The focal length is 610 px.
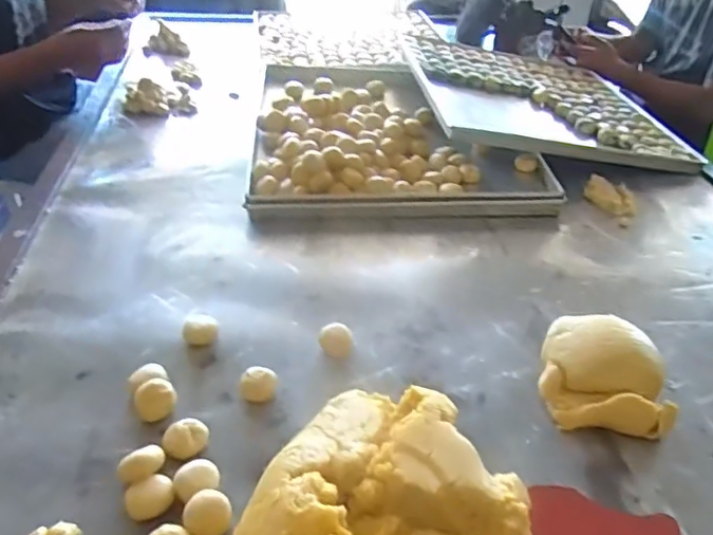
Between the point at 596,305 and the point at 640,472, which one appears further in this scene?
the point at 596,305

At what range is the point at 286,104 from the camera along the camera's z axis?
1.118m

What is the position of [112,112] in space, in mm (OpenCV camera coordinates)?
(-469, -298, 1190)

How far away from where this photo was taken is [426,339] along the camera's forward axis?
715 millimetres

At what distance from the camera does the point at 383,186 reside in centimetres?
93.8

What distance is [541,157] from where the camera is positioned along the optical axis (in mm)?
1021

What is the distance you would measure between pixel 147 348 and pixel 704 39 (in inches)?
55.54

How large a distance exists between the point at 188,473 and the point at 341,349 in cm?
21.1

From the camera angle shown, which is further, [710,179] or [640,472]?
[710,179]

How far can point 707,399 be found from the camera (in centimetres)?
64.7

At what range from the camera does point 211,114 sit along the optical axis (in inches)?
48.41

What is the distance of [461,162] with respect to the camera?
102.1 cm

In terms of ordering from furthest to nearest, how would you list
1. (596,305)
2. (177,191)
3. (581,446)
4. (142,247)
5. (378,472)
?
(177,191) > (142,247) > (596,305) > (581,446) > (378,472)

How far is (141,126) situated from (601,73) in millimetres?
1044

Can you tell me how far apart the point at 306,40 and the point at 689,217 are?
100.7 centimetres

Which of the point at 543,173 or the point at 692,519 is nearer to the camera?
the point at 692,519

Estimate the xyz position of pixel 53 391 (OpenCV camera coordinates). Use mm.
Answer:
(-313, 129, 642)

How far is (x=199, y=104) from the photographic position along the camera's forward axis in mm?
1244

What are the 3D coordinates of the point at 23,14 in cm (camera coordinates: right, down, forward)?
(-66.9, -51.0, 125.2)

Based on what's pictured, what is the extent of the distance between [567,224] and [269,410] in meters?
0.549

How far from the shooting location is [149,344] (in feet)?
2.285

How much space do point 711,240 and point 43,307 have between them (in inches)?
36.48

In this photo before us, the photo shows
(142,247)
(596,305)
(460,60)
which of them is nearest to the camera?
(596,305)
